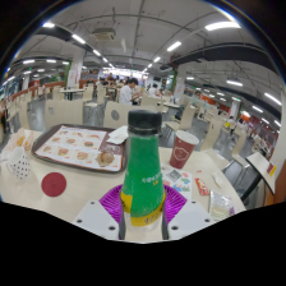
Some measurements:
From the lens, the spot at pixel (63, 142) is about 36.9cm away.
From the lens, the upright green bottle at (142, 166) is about 8.6cm away.
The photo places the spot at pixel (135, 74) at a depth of 710.2cm.
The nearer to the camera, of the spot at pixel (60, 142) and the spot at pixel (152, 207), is the spot at pixel (152, 207).
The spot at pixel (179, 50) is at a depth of 387.8cm.
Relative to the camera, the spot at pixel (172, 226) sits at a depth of 6.2cm.
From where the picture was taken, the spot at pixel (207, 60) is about 293.9cm away.
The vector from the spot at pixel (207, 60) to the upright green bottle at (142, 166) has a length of 507.5cm.
